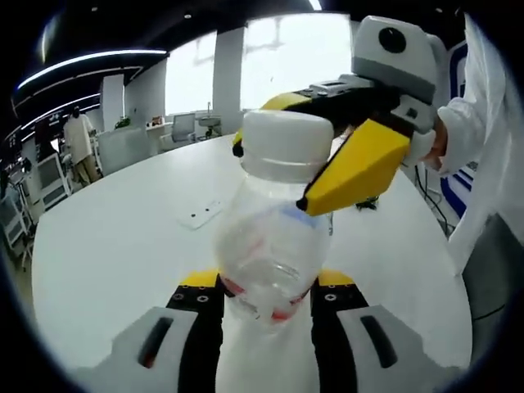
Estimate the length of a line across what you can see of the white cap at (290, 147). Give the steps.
Physical size ≈ 3.1 cm
Edges: (242, 140), (329, 153)
Size in pixels = √((329 - 242)² + (153 - 140)²) = 88 px
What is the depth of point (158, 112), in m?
3.60
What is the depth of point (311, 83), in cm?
205.4
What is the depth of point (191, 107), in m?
3.15
